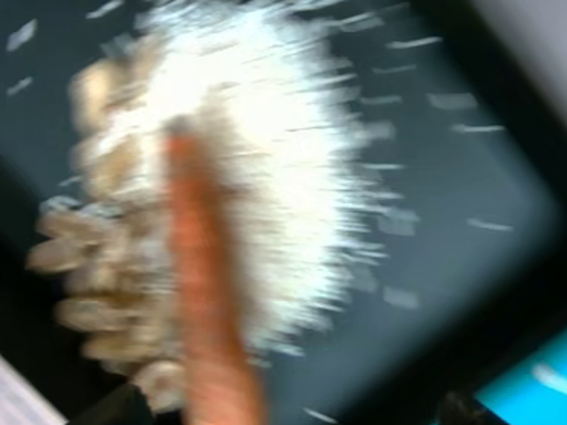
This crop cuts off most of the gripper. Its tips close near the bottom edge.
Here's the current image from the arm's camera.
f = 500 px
Under 20 centimetres from my fingertips to the carrot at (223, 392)? (Y/N)

Y

